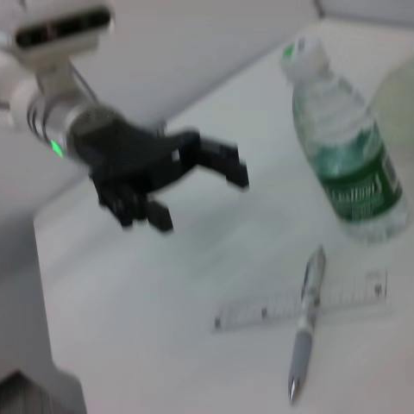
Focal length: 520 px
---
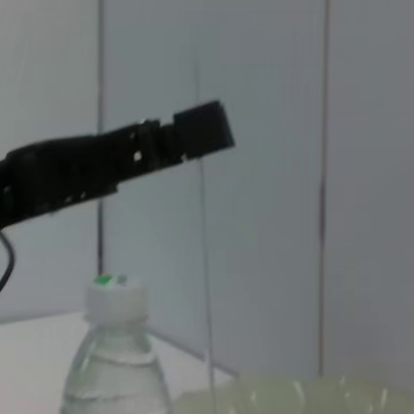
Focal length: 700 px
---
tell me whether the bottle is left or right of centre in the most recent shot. left
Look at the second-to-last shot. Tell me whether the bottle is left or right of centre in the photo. right
